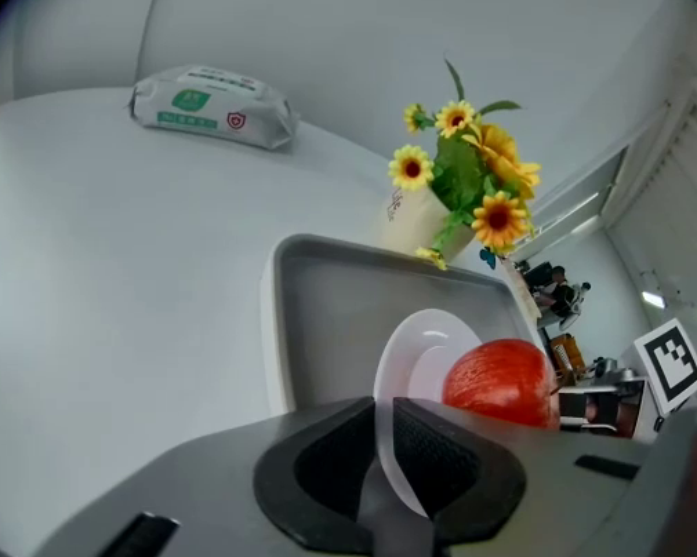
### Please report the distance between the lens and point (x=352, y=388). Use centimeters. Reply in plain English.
Approximately 11.0 centimeters.

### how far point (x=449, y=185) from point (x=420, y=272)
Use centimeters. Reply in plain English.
9.2 centimeters

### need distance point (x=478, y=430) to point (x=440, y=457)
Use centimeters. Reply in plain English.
My estimate is 1.8 centimeters.

